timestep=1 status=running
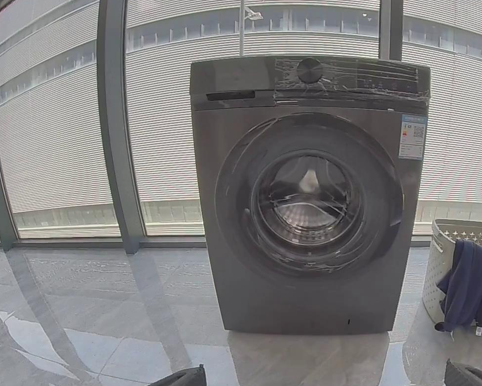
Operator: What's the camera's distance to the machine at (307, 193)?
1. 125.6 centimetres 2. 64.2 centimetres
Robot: 2.
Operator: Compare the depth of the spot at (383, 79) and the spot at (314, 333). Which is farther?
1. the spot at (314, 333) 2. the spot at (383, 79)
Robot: 1.
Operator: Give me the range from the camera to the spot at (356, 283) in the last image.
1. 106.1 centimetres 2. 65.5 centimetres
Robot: 2.
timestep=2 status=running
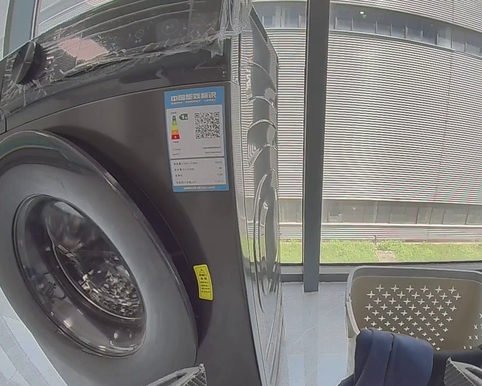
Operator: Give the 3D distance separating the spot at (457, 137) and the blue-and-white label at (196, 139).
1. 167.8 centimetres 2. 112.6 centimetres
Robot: 2.
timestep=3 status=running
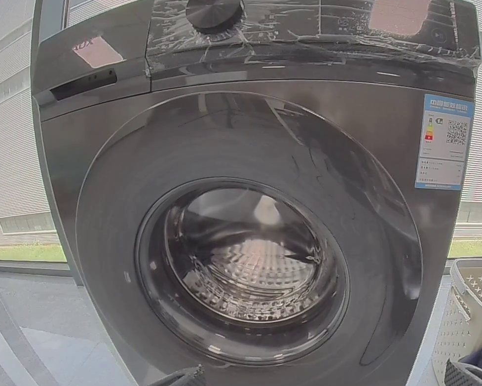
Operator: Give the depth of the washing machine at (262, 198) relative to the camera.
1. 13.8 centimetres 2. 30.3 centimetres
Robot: 2.
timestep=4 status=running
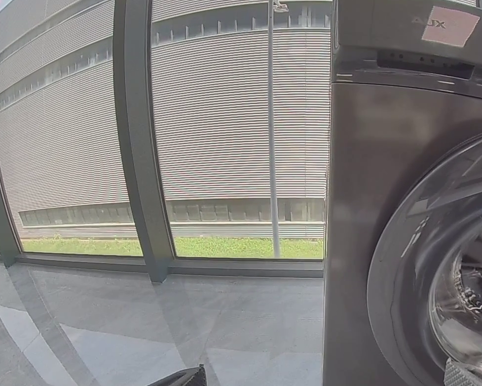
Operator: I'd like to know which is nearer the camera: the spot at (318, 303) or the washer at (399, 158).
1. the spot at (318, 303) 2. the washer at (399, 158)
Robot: 2.
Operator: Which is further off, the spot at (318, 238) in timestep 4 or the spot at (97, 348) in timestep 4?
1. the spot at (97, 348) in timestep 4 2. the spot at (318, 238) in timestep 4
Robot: 2.
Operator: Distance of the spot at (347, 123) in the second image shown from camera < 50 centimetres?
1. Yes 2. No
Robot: 2.
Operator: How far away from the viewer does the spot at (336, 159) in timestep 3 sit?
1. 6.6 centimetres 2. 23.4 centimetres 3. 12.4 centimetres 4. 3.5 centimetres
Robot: 2.
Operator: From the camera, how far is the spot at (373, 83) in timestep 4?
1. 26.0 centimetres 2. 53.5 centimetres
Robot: 1.
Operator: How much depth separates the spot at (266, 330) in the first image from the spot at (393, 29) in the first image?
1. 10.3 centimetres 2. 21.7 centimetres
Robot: 2.
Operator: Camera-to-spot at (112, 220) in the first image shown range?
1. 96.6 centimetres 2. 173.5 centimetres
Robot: 2.
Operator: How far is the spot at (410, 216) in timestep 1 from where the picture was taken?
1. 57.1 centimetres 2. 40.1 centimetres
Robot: 1.
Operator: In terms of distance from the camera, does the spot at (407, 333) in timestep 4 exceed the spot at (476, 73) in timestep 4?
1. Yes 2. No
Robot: 1.
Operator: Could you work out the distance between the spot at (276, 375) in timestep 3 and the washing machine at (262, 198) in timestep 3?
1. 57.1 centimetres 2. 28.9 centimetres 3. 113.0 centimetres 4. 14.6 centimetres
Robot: 2.
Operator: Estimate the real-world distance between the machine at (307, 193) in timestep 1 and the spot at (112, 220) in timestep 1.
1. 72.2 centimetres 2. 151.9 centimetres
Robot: 2.
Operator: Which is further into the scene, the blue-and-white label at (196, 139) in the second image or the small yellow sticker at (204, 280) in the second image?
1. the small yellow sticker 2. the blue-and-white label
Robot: 1.
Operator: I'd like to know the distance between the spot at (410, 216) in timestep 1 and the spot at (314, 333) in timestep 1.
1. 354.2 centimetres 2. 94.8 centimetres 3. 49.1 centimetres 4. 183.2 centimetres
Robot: 3.
